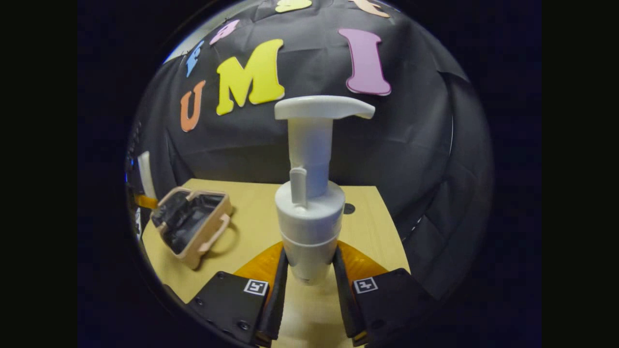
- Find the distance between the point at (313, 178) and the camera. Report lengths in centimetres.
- I'd say 8.0 centimetres.
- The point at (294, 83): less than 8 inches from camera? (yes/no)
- no
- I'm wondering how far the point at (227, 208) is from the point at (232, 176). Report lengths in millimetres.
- Roughly 337 millimetres.
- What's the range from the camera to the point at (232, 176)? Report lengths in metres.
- Estimated at 0.753 metres.
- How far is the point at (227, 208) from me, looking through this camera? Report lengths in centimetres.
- 47.5 centimetres or so.
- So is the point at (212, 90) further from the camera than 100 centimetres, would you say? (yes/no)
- no
